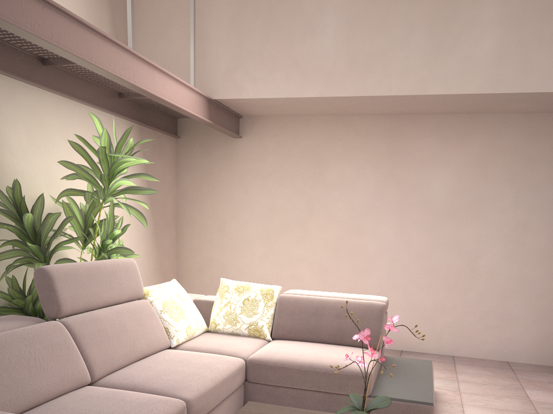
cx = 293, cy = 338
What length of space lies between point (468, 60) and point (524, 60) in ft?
1.30

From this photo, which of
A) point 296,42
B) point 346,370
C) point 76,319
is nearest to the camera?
point 76,319

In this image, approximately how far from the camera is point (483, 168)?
4.44m

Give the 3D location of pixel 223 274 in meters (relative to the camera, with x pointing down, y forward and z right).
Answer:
(-0.69, 5.32, -0.76)

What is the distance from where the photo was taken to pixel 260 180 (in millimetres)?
4997

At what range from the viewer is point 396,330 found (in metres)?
1.90

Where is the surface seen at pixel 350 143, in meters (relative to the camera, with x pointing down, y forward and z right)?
(-1.86, 4.70, 0.55)

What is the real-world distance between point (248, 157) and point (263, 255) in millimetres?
991

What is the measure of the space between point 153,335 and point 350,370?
3.98 ft

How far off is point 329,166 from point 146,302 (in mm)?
2571

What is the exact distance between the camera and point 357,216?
4818mm

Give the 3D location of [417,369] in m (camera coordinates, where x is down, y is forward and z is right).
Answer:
(0.23, 3.48, 0.89)

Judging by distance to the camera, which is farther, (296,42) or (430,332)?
(430,332)

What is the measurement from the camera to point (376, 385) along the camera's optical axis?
3093mm

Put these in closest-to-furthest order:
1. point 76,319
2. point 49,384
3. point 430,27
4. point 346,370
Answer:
point 49,384
point 76,319
point 346,370
point 430,27

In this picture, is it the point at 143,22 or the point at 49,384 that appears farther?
the point at 143,22

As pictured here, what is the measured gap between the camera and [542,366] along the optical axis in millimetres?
4613

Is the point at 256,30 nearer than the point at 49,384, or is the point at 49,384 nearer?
the point at 49,384

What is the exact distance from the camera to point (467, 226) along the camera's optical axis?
4.58 meters

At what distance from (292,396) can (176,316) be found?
941mm

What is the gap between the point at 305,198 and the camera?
4917 mm

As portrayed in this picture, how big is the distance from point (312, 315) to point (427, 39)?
7.62 ft

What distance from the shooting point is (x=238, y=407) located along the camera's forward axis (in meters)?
3.01
